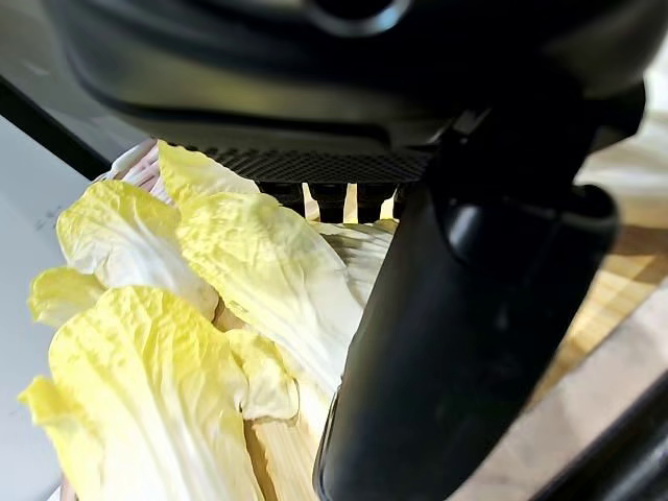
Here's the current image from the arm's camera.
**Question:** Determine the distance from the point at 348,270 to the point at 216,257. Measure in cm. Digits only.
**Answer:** 5.8

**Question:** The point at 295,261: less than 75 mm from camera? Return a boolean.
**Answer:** false

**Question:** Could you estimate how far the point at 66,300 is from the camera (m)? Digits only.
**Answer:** 0.236

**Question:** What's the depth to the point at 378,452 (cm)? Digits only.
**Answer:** 6.9

